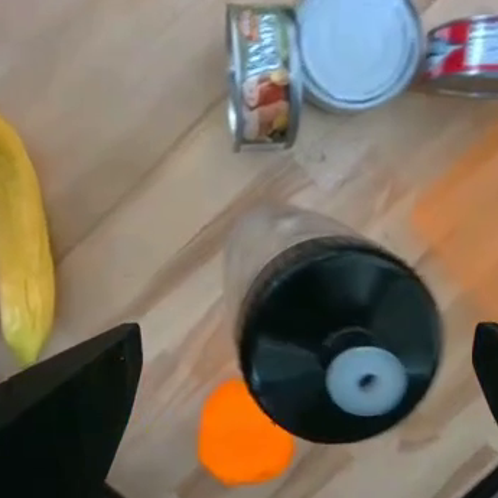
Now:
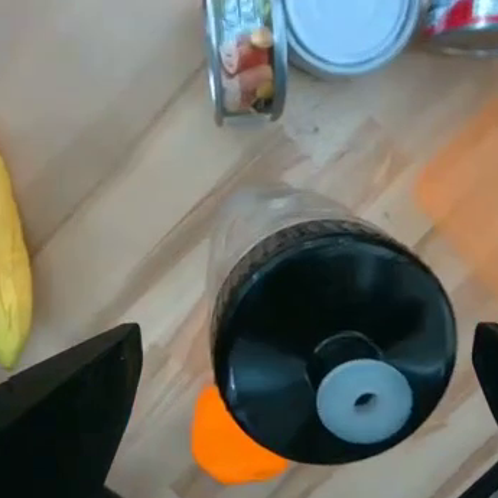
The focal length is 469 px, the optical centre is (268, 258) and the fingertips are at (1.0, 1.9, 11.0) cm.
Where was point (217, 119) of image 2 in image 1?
[235, 146]
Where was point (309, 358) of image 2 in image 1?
[320, 350]
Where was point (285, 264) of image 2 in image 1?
[300, 272]
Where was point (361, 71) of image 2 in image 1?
[366, 107]
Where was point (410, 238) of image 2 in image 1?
[407, 260]
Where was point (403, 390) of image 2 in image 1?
[399, 372]
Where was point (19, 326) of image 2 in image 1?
[42, 327]
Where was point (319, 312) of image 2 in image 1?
[330, 309]
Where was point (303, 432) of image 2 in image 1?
[314, 410]
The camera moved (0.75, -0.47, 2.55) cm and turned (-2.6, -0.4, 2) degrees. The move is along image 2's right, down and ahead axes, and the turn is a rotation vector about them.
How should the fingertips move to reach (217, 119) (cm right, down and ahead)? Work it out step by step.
Same point in image 1: (235, 146)
Lens distortion: small
Without the rotation = (235, 146) rotated by (2.6, 0.4, -2) degrees = (234, 124)
Disparity in x = 234 - 217 = 17 px
Pixels from centre = 234 - 268 = -34 px
Depth = (focal length × move right - pixels from centre × move ahead) / disparity = (469 × 0.75 - (-34) × 2.55) / 17 = (351.75 - (-86.7)) / 17 = 438.45 / 17 = 25.8 cm
Right of the camera = (x - centre x) × depth / focal length = (217 - 268) × 25.8 / 469 = -2.8 cm
Down from the camera = (y - centre y) × depth / focal length = (119 - 258) × 25.8 / 469 = -7.6 cm
Offset = (right, down, depth) - fingertips = (-2.8, -7.6, 25.8) - (1.0, 1.9, 11.0) = (-3.8, -9.5, 14.8) cm
If I closed now, would that point be between the fingertips? no
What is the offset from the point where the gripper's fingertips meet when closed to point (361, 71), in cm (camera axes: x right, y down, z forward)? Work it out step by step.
Same point in image 1: (366, 107)
Lens distortion: small
Without the rotation = (366, 107) rotated by (2.6, 0.4, -2) degrees = (365, 79)
Disparity in y = 79 - 71 = 8 px, too small to triangulate
Estimated depth ≈ 27.5 cm
Right of the camera = (x - centre x) × depth / focal length = (361 - 268) × 27.5 / 469 = 5.5 cm
Down from the camera = (y - centre y) × depth / focal length = (71 - 258) × 27.5 / 469 = -11.0 cm
Offset = (right, down, depth) - fingertips = (5.5, -11.0, 27.5) - (1.0, 1.9, 11.0) = (4.5, -12.9, 16.5) cm
If I closed now, would that point be between the fingertips? no
